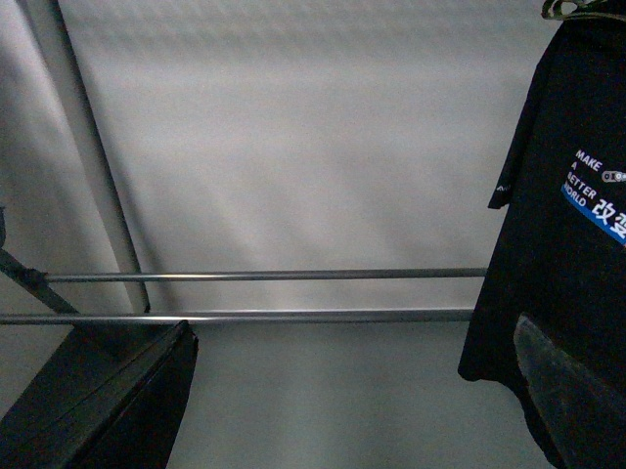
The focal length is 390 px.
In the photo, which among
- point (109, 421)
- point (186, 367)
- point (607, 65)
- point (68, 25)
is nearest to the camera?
point (109, 421)

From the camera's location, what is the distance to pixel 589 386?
0.074 meters

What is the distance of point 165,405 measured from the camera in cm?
8.3

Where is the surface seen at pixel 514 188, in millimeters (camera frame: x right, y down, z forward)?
(364, -93, 700)

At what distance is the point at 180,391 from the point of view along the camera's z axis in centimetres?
9.1

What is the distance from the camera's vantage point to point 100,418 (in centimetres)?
6.7

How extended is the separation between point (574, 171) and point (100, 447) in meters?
0.722

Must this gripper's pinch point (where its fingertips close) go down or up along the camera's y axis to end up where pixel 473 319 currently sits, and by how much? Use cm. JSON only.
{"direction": "down", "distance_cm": 16.6}

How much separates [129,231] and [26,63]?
0.610 m

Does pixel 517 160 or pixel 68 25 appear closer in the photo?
pixel 517 160

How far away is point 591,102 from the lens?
1.861ft

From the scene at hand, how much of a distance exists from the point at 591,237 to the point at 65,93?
1358 millimetres

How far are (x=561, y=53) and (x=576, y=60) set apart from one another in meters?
0.023

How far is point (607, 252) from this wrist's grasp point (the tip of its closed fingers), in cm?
64.2

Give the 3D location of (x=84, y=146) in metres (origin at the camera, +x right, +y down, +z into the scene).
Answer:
(-0.731, -0.298, 1.234)

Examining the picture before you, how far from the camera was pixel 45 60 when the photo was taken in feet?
3.520

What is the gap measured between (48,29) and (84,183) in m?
0.444

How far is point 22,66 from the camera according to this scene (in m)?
1.084

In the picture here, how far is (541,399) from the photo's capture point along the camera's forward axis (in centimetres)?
8.9

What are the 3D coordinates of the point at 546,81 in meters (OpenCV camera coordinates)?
(0.369, -0.250, 0.611)

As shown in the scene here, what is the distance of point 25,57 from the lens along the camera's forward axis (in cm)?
106.9

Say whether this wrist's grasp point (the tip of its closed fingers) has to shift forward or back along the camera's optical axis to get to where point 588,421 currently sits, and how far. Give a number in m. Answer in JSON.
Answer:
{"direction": "back", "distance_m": 0.025}

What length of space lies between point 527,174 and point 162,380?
733 mm

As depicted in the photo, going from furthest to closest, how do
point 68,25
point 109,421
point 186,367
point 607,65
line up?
1. point 68,25
2. point 607,65
3. point 186,367
4. point 109,421

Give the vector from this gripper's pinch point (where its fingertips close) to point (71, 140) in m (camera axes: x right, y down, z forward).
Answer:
(-0.751, -0.328, 1.088)

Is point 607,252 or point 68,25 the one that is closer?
point 607,252

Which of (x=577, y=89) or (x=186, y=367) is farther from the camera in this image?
(x=577, y=89)
